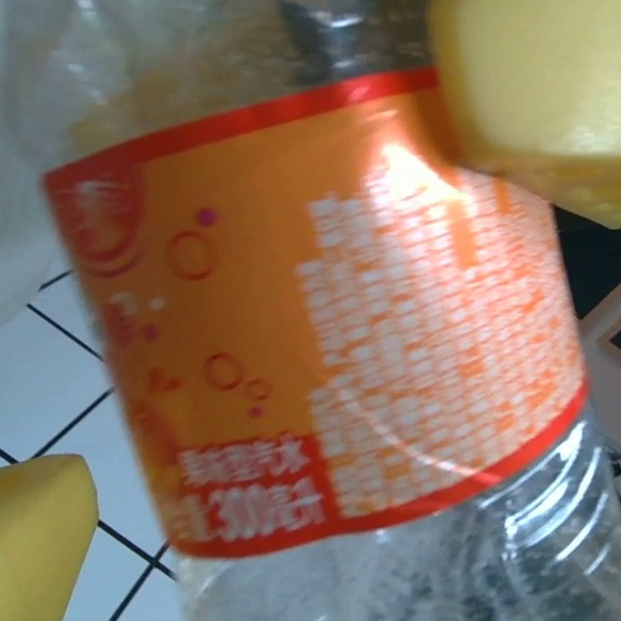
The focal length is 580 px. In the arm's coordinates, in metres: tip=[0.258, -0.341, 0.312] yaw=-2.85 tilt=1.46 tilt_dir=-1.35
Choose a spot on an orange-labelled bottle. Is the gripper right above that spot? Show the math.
Orange-labelled bottle: pixel (341, 346)
Where the gripper would land: (375, 485)
Gap right in the image ≈ -0.026 m
Gap up in the image ≈ -0.017 m, after correcting for the viewing angle (in raw pixels, the point is above the landing spot)
Image right, in the arm's axes = (cos(yaw), sin(yaw)) = (cos(-2.85), sin(-2.85)) = (-0.958, -0.287)
Image up, in the arm's axes = (-sin(yaw), cos(yaw)) = (0.287, -0.958)
Move = gap right * image right + gap up * image up = -0.026 * (-0.958, -0.287) + (-0.017) * (0.287, -0.958) = (0.020, 0.024) m
Target = tip + move = (0.258, -0.341) + (0.020, 0.024) = (0.278, -0.317) m
Length of the move = sqrt(0.020^2 + 0.024^2) = 0.031 m
Lined up (within 0.02 m)? 0.031 >= 0.02, so no
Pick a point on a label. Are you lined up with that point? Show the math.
Label: pixel (385, 215)
Where the gripper would land: (375, 485)
Gap right in the image ≈ -0.027 m
Gap up in the image ≈ -0.012 m, after correcting for the viewing angle (in raw pixels, the point is above the landing spot)
Image right, in the arm's axes = (cos(yaw), sin(yaw)) = (cos(-2.85), sin(-2.85)) = (-0.958, -0.287)
Image up, in the arm's axes = (-sin(yaw), cos(yaw)) = (0.287, -0.958)
Move = gap right * image right + gap up * image up = -0.027 * (-0.958, -0.287) + (-0.012) * (0.287, -0.958) = (0.022, 0.019) m
Target = tip + move = (0.258, -0.341) + (0.022, 0.019) = (0.280, -0.322) m
Length of the move = sqrt(0.022^2 + 0.019^2) = 0.029 m
Lined up (within 0.02 m)? 0.029 >= 0.02, so no
